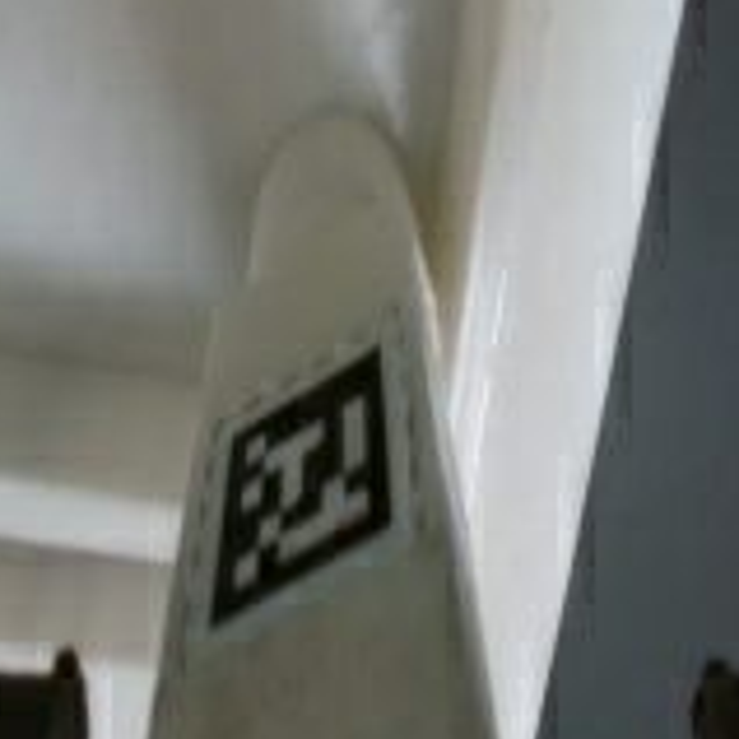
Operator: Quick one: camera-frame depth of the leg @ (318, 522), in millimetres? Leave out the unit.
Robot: 79
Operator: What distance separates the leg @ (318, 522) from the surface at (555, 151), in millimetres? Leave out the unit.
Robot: 59
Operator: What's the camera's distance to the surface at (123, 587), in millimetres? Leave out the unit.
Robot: 140
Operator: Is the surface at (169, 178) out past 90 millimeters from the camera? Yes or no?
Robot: Yes
